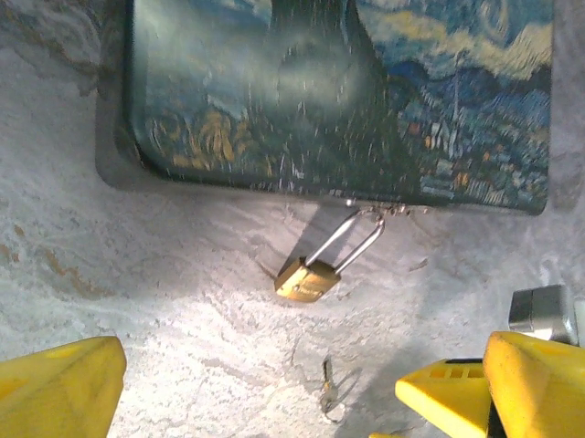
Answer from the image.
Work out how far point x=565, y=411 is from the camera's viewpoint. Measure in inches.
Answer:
I'd say 2.6 in.
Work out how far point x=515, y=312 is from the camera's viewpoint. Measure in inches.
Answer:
I'd say 5.5 in.
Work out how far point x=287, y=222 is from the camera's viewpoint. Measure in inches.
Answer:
I'd say 8.5 in.
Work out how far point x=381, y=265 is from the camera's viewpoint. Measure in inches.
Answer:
I'd say 10.3 in.
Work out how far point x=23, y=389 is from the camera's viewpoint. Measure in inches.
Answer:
I'd say 2.6 in.
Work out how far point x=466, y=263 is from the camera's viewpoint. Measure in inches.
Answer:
I'd say 12.4 in.
